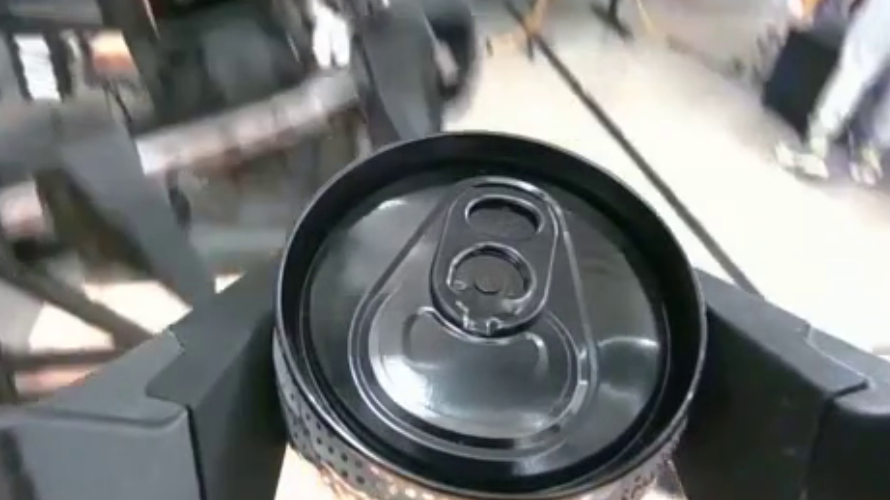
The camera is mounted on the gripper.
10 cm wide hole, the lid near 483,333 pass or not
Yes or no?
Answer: Yes.
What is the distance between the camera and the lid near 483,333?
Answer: Looks like 0.078 m.
